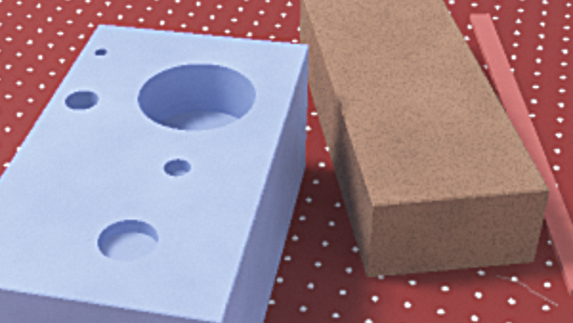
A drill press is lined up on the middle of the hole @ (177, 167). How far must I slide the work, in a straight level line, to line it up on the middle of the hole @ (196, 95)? 47 mm
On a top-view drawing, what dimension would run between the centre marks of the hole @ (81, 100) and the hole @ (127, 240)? 88 mm
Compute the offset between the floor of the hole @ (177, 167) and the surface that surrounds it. 6 mm
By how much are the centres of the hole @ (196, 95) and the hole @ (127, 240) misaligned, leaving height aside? 89 mm
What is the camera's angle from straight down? 52 deg
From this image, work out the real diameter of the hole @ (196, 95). 48 mm
